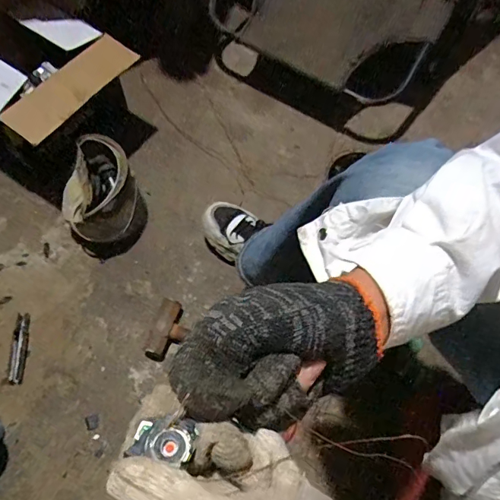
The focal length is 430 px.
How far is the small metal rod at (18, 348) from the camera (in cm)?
76.4
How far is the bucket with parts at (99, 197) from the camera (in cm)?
81.8
